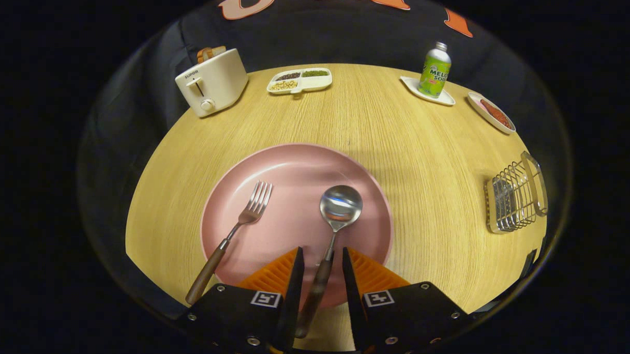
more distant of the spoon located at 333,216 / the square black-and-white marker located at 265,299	the spoon
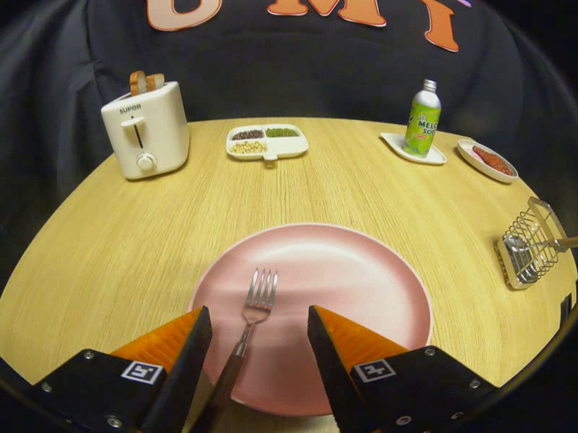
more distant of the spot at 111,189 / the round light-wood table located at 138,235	the spot at 111,189
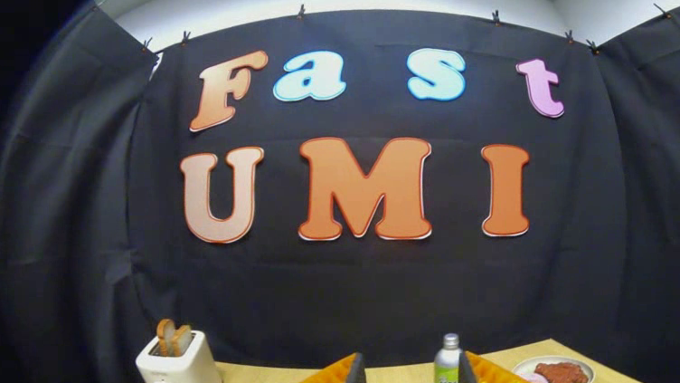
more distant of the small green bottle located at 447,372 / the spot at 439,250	the spot at 439,250
